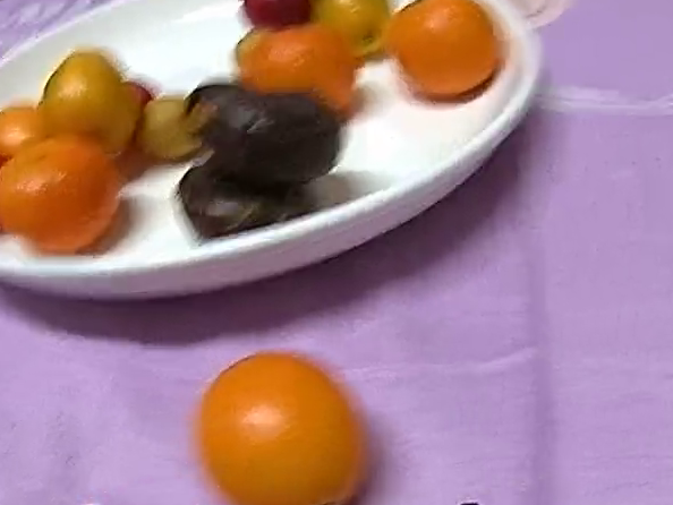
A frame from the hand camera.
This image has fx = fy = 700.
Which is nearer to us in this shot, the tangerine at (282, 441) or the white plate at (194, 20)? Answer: the tangerine
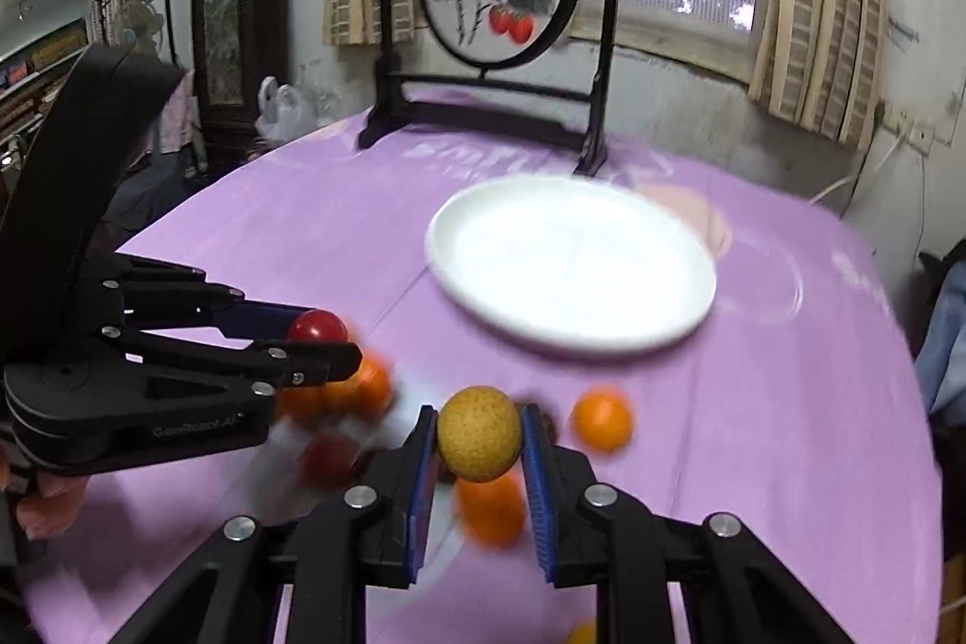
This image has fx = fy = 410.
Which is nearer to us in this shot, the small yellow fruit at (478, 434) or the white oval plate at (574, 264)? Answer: the small yellow fruit
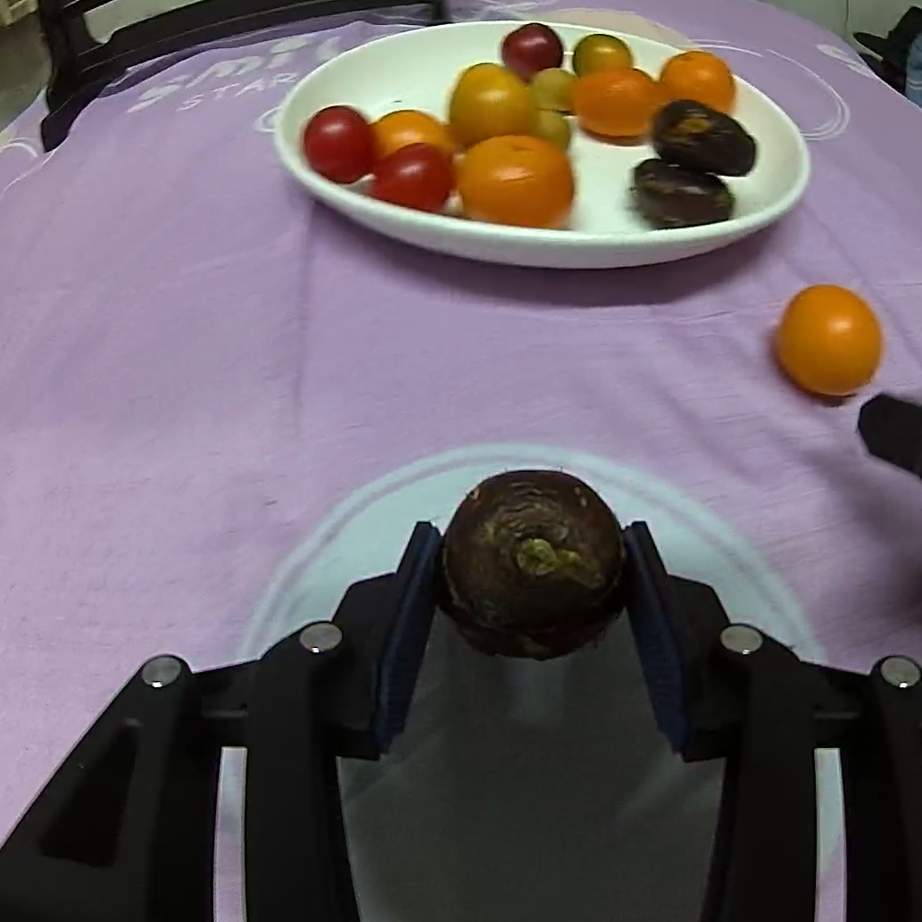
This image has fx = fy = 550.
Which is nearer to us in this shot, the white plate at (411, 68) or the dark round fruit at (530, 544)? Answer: the dark round fruit
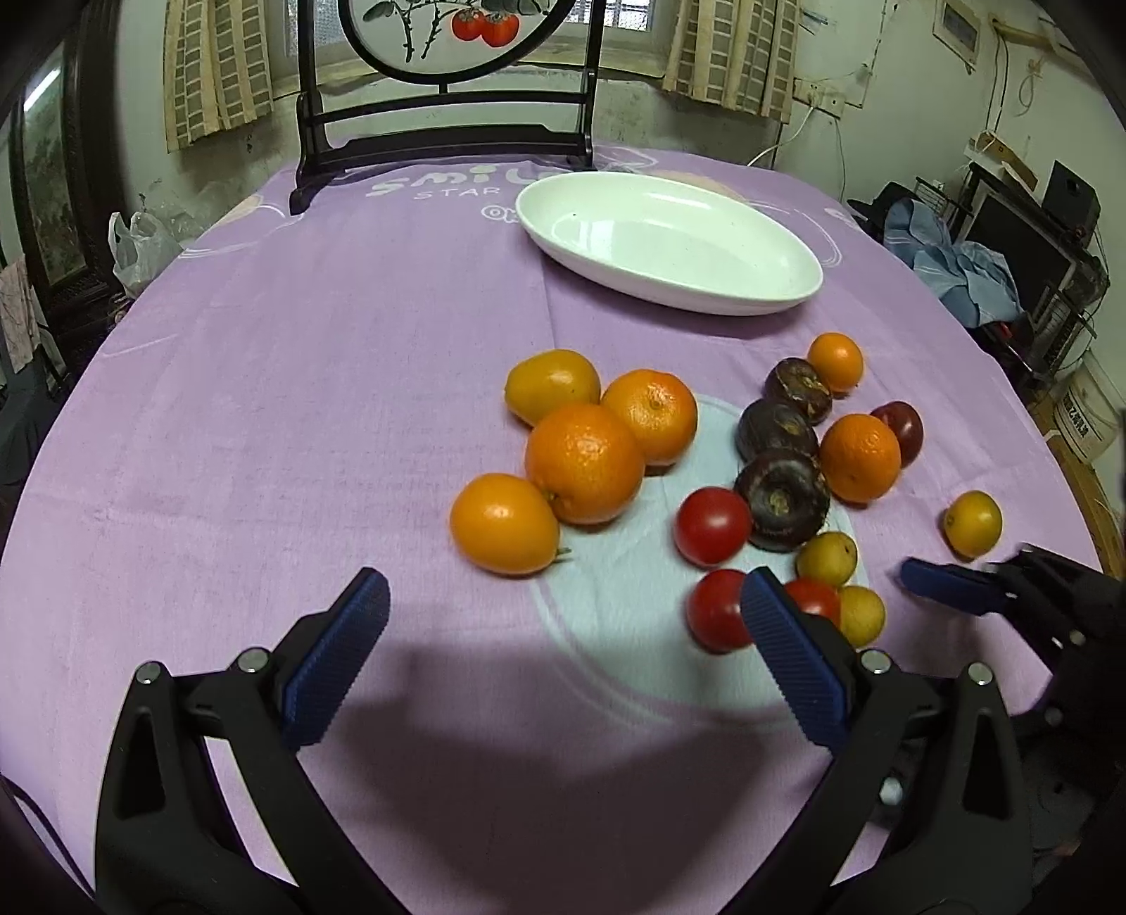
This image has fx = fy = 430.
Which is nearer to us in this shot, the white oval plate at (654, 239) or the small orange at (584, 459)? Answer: the small orange
